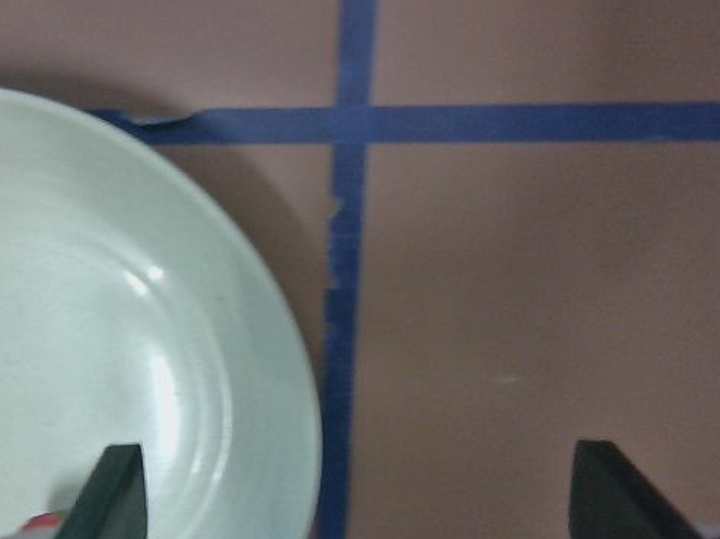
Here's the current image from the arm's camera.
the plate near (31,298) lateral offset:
Left 3.7 inches.
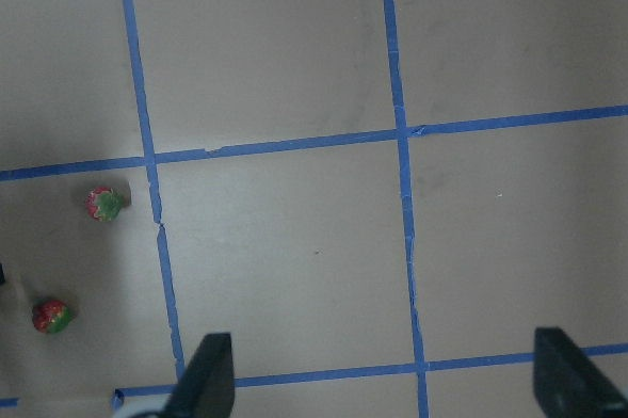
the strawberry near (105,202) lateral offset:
Left 9.3 inches.
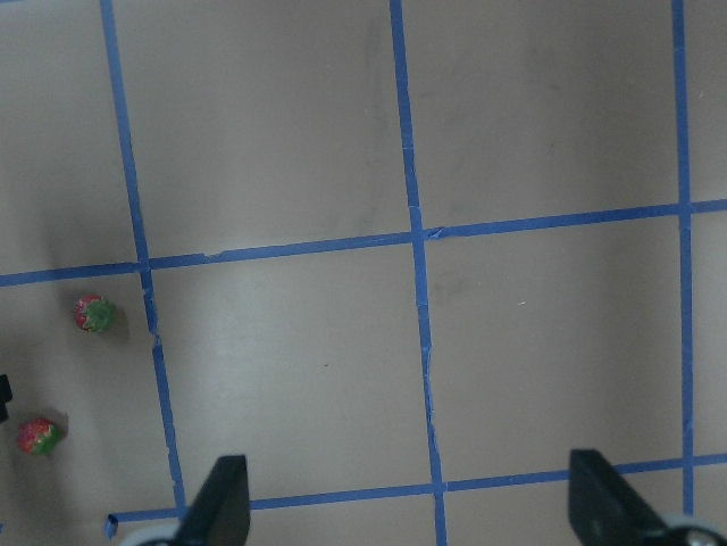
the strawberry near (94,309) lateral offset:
Left 9.7 inches.
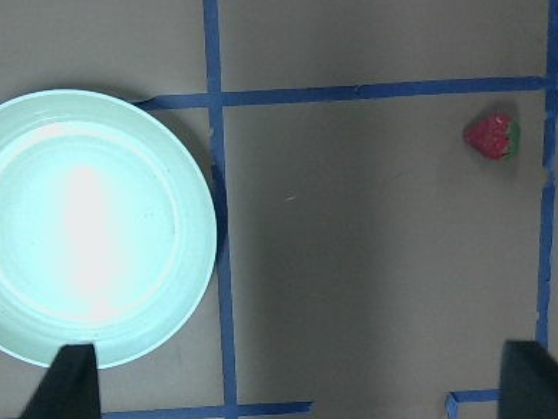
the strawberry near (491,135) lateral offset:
Right 5.7 inches.
